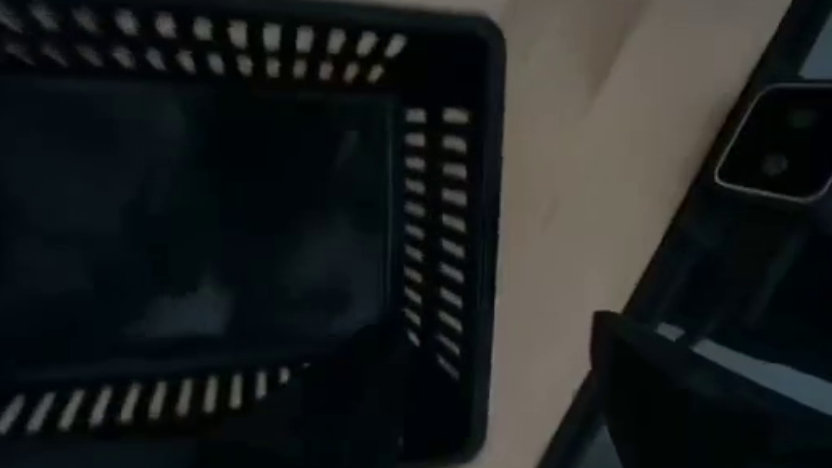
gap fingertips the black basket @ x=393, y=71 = 8.7cm
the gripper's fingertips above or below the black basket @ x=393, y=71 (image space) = below
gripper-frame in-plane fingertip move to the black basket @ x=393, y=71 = 3.0cm to the left, 5.1cm up
